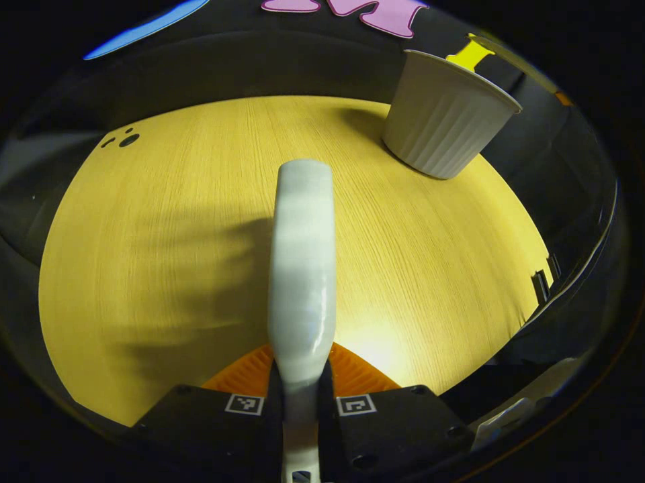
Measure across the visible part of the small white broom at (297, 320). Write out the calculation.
Actual size: about 3.2 cm
Opposite edges: (268, 320), (335, 320)
Size in the image = 335 - 268 = 67 px
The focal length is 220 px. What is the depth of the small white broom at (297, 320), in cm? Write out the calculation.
Depth = focal length * actual size / size in the image = 220 * 3.2 / 67 = 10.5 cm
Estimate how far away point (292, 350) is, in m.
0.094
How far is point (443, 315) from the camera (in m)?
0.194
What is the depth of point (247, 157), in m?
0.270
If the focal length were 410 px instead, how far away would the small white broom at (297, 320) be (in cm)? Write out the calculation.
Depth = focal length * actual size / size in the image = 410 * 3.2 / 67 = 19.6 cm
